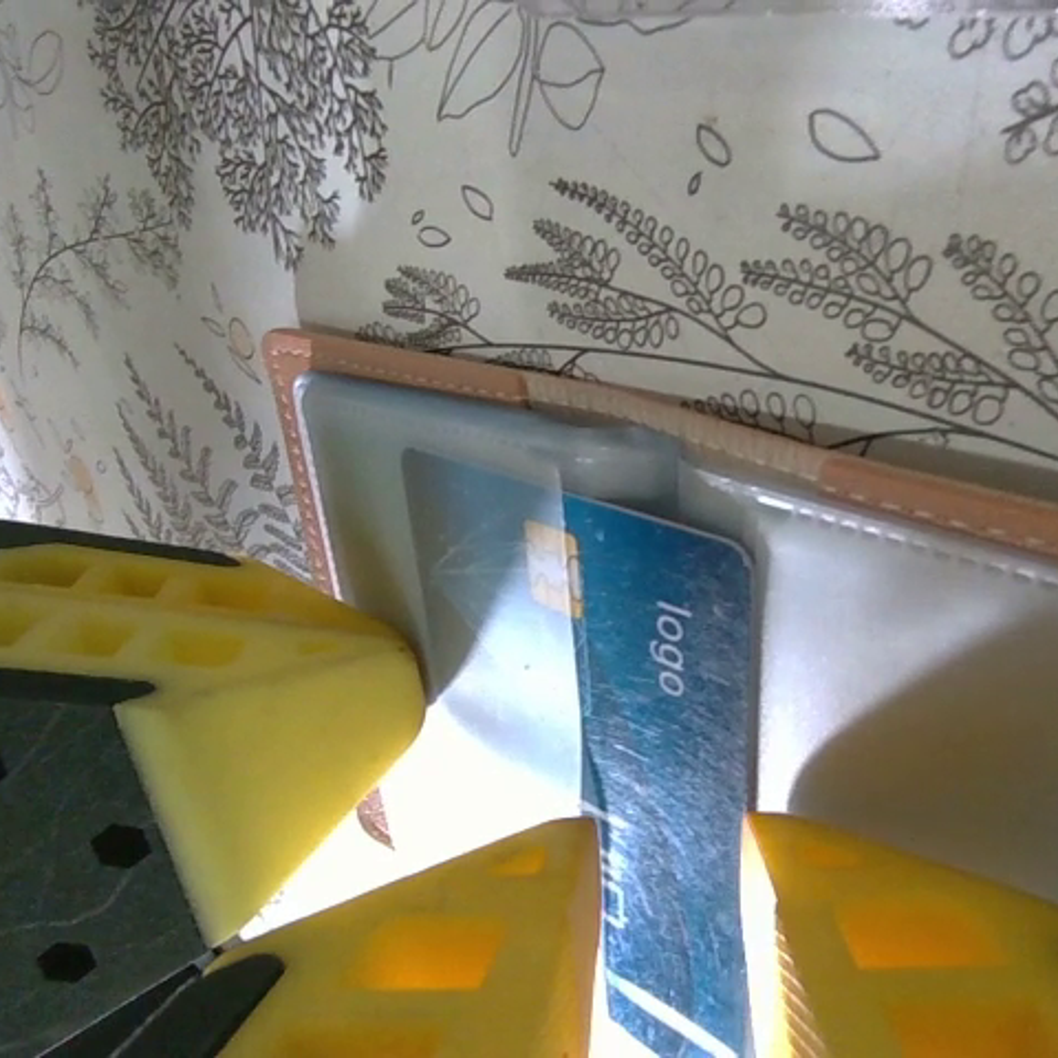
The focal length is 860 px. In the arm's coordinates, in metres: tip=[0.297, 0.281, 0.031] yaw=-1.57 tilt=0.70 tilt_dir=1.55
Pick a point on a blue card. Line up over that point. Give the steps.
Blue card: pixel (655, 662)
Where the gripper would land: (736, 796)
Error right in the picture ≈ -0.012 m
Error up in the picture ≈ 0.014 m
Picture right, in the arm's axes = (cos(yaw), sin(yaw)) = (cos(-1.57), sin(-1.57)) = (0.001, -1.000)
Picture up, in the arm's axes = (-sin(yaw), cos(yaw)) = (1.000, 0.001)
Move = error right * picture right + error up * picture up = -0.012 * (0.001, -1.000) + 0.014 * (1.000, 0.001) = (0.014, 0.012) m
Goal = tip + move = (0.297, 0.281) + (0.014, 0.012) = (0.311, 0.293) m
Length of the move = sqrt(0.014^2 + 0.012^2) = 0.018 m
Lined up to begin with (within 0.02 m)? 0.018 < 0.02, so yes
